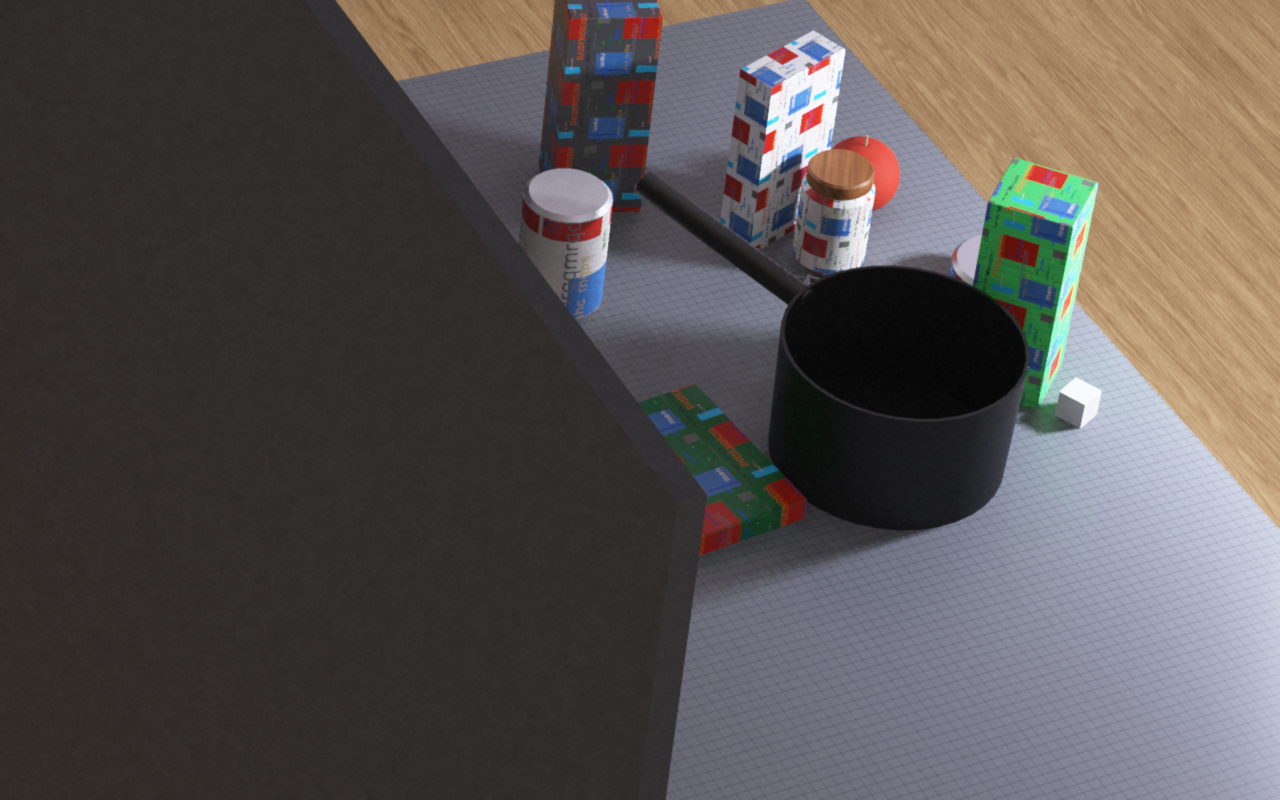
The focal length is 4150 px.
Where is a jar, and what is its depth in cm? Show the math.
Position in the image: (834, 211)
Opposite edges: (799, 206), (870, 217)
Span in the image = √((870 − 799)² + (217 − 206)²) = 72 px
Physical span ≈ 6.1 cm
Distance from the camera = focal length × physical span ÷ span in the image = 4150 × 6.1 ÷ 72 = 351.6 cm
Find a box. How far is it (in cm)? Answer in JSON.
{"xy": [779, 135], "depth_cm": 350.6}
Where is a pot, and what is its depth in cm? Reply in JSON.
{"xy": [885, 368], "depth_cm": 344.6}
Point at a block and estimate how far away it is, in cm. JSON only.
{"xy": [1078, 403], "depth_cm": 341.7}
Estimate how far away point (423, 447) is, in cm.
279.7
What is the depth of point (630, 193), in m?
3.590
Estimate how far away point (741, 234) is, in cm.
356.4
